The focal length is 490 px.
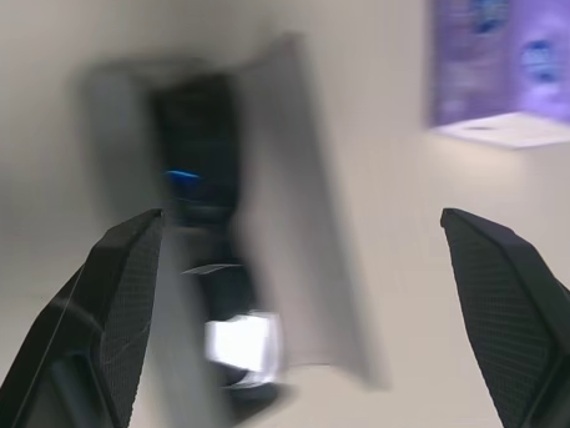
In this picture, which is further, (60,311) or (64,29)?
(64,29)

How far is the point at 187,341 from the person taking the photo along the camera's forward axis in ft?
0.642

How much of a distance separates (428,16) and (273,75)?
0.125 metres

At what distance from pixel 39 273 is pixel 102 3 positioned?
0.392 feet

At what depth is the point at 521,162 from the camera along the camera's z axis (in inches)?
13.92

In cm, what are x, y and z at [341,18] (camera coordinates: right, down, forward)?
(3.2, -11.1, 27.6)

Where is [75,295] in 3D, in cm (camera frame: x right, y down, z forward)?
(-3.9, 1.5, 8.9)

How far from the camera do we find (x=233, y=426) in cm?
20.9

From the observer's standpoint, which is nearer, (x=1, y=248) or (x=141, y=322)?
(x=141, y=322)

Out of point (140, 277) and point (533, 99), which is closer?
point (140, 277)

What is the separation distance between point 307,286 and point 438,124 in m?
0.128

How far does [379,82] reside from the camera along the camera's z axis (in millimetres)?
289

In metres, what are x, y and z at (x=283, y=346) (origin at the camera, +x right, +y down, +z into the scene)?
(-0.001, 0.066, 0.250)

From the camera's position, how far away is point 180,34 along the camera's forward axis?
227 mm

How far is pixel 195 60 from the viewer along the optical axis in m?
0.230

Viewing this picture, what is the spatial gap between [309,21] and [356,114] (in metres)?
0.057

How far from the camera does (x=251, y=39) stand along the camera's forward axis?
0.807 feet

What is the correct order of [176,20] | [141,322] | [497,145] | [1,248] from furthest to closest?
1. [497,145]
2. [176,20]
3. [1,248]
4. [141,322]

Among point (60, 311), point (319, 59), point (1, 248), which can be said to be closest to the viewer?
point (60, 311)

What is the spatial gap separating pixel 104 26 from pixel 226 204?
0.095 metres

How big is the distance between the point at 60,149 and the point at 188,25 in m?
0.085

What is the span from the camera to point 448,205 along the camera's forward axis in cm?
31.4

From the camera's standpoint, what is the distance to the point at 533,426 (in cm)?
8.8
